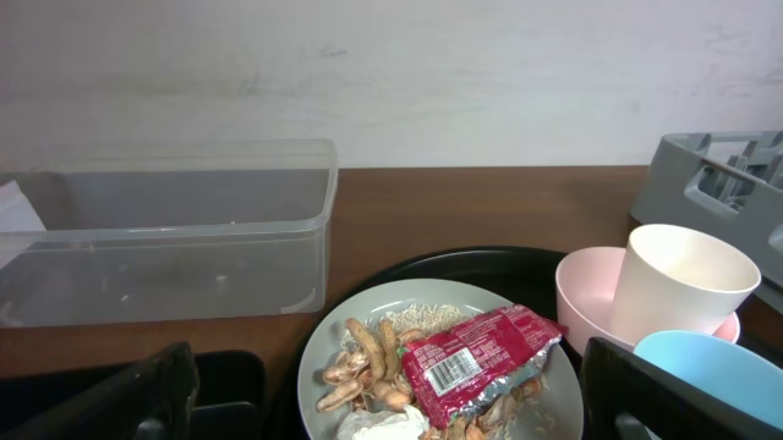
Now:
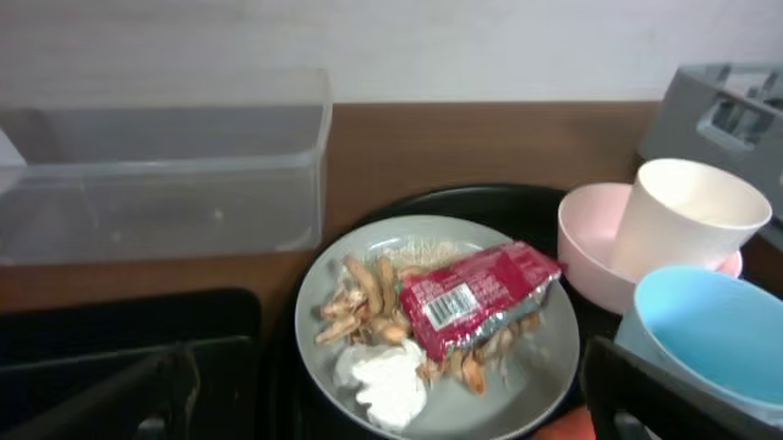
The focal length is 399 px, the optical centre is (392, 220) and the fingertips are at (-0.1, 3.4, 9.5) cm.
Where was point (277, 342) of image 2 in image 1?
[279, 408]
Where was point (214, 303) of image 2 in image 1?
[218, 367]
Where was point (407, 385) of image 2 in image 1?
out of view
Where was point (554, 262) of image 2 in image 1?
[555, 325]
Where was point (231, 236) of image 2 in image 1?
[236, 299]
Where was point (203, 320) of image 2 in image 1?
[206, 385]
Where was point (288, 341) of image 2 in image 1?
[290, 407]
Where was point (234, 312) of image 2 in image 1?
[237, 376]
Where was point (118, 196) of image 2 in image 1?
[127, 260]
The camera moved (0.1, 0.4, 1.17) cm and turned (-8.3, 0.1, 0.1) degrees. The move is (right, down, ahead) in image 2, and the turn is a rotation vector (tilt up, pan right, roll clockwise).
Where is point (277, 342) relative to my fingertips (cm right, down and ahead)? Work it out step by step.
Match in image 1: (279, 408)
Lens distortion: small
Without the rotation = (279, 408) rotated by (8.3, -0.1, -0.1) degrees = (285, 342)
Disparity in x = 285 - 277 = 8 px, too small to triangulate
Depth ≈ 24.1 cm
Right of the camera = (x - centre x) * depth / focal length = (277 - 392) * 24.1 / 399 = -6.9 cm
Down from the camera = (y - centre y) * depth / focal length = (342 - 220) * 24.1 / 399 = 7.4 cm
From the fingertips = (right, down, depth) - fingertips = (-6.9, 7.4, 24.1) - (-0.1, 3.4, 9.5) = (-6.8, 4.0, 14.6) cm
Would closing now pinch that exact spot? no
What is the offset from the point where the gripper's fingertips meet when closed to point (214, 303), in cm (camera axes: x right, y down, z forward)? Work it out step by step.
Match in image 1: (218, 367)
Lens distortion: small, but the parallax is too slight for a reliable depth
Depth ≈ 25.3 cm
Right of the camera = (x - centre x) * depth / focal length = (214 - 392) * 25.3 / 399 = -11.3 cm
Down from the camera = (y - centre y) * depth / focal length = (303 - 220) * 25.3 / 399 = 5.3 cm
From the fingertips = (right, down, depth) - fingertips = (-11.3, 5.3, 25.3) - (-0.1, 3.4, 9.5) = (-11.2, 1.9, 15.8) cm
Would closing now pinch that exact spot? no
